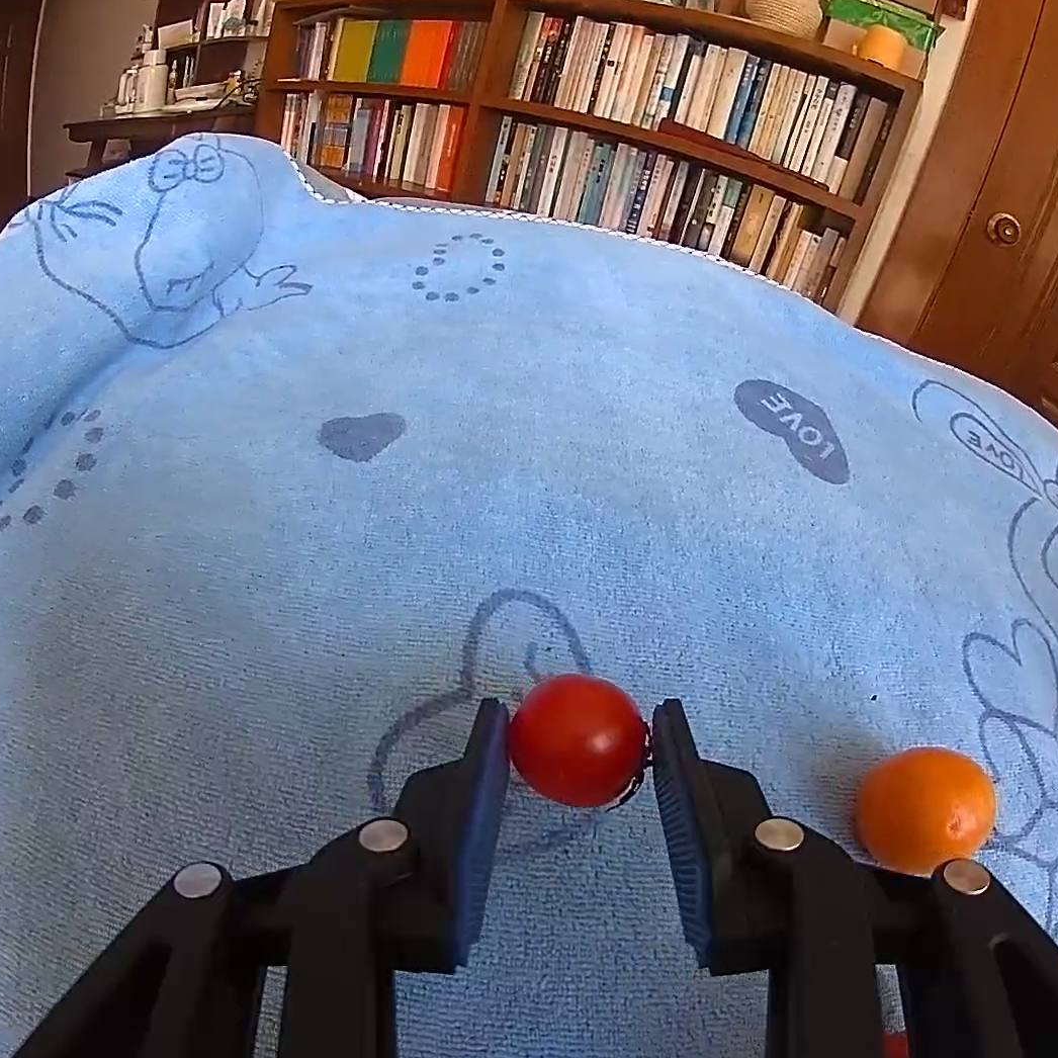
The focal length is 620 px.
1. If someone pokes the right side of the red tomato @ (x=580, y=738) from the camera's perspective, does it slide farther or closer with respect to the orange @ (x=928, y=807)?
Farther
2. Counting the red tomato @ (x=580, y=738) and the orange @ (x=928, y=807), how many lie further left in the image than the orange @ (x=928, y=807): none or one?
One
